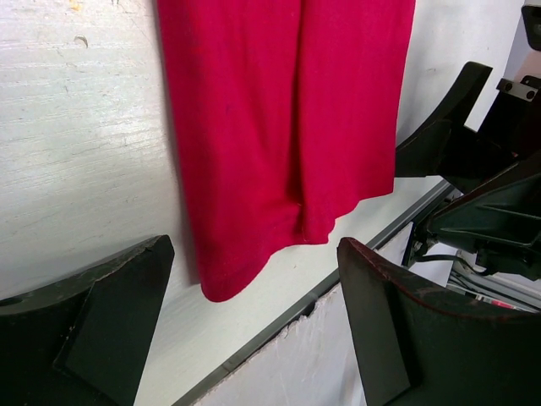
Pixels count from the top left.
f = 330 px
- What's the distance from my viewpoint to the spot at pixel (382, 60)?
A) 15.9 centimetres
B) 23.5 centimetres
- B)
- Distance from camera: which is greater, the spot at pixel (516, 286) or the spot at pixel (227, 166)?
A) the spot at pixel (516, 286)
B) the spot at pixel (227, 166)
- A)
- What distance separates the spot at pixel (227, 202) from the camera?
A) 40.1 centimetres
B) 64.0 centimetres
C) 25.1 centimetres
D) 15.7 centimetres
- D)
